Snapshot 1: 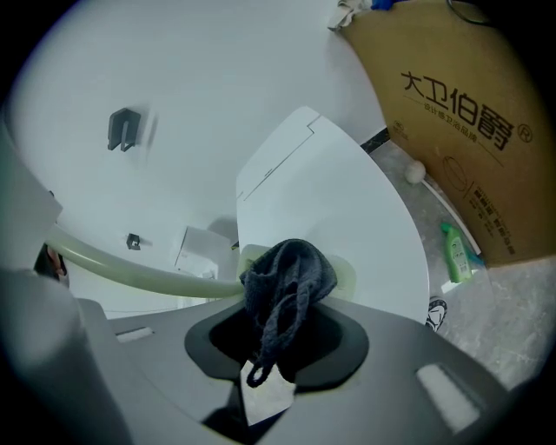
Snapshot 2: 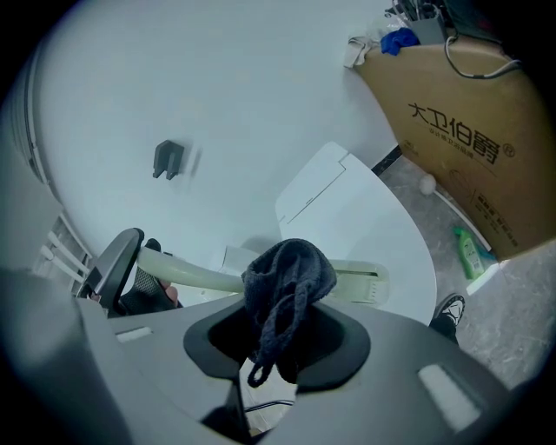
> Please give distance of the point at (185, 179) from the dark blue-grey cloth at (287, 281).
Approximately 80.3 centimetres
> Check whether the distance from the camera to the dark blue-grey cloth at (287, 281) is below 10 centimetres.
Yep
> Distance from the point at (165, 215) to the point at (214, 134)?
Approximately 70.6 centimetres
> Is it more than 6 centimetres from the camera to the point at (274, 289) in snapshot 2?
Yep
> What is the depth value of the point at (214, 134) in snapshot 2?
Approximately 47.6 centimetres
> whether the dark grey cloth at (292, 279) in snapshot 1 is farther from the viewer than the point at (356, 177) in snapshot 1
Nope
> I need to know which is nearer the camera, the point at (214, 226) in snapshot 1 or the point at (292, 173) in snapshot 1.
The point at (292, 173) in snapshot 1
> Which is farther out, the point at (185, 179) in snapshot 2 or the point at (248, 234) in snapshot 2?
The point at (248, 234) in snapshot 2
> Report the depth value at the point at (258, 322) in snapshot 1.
Approximately 7.1 centimetres
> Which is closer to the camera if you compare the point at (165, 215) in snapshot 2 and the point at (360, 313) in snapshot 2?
The point at (360, 313) in snapshot 2
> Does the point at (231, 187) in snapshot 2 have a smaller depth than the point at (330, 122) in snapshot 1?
Nope
